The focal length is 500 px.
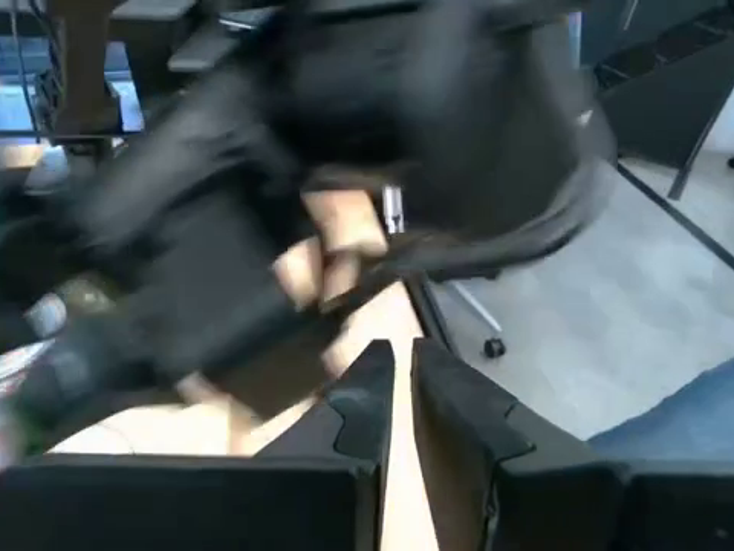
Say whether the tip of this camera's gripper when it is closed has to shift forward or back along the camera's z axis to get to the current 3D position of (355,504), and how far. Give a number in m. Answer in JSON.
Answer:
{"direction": "back", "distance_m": 0.075}

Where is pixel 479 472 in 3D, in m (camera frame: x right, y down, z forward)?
(0.014, 0.025, 0.063)

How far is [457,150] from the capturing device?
13.0 centimetres

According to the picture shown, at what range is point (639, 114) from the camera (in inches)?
91.94

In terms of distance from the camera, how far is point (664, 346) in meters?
1.596

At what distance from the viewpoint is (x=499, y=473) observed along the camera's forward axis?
57 millimetres

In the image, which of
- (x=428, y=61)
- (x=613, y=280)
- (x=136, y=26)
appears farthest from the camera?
(x=613, y=280)

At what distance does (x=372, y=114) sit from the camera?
0.433 feet

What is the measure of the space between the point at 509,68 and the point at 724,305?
2065 mm

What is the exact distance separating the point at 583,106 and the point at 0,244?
0.525ft

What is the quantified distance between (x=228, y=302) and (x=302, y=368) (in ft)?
0.098

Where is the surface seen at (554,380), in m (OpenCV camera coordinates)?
(0.548, 0.308, 1.462)

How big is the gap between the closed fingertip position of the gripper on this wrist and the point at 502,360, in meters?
1.478

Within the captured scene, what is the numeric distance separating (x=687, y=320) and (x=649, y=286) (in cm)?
17.7

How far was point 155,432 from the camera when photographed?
1.122 ft

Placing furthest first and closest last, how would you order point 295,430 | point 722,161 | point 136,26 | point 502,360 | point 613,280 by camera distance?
point 722,161 → point 613,280 → point 502,360 → point 136,26 → point 295,430

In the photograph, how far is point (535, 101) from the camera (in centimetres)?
12.8

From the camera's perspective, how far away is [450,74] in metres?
0.121

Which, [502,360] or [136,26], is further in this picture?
[502,360]

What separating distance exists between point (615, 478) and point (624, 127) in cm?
274.9

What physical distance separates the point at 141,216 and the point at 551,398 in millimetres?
1454

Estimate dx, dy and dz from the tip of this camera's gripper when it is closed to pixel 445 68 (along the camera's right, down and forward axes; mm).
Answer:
(12, -70, 11)

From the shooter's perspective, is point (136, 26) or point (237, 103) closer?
point (237, 103)

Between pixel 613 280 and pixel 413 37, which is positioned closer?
pixel 413 37

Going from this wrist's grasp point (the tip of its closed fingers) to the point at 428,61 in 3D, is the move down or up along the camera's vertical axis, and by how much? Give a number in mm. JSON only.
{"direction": "up", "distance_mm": 72}

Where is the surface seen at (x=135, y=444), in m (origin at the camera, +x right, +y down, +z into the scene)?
(-0.160, 0.117, 0.334)

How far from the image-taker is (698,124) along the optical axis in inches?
88.76
